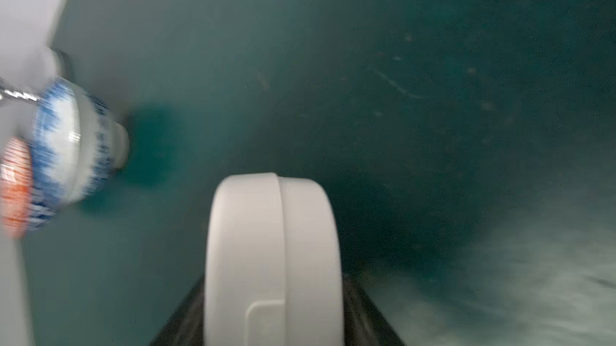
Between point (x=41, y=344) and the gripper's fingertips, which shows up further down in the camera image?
Point (x=41, y=344)
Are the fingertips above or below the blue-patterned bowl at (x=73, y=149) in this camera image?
Below
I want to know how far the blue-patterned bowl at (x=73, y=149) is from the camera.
21.3 centimeters
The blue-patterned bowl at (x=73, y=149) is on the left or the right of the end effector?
Left
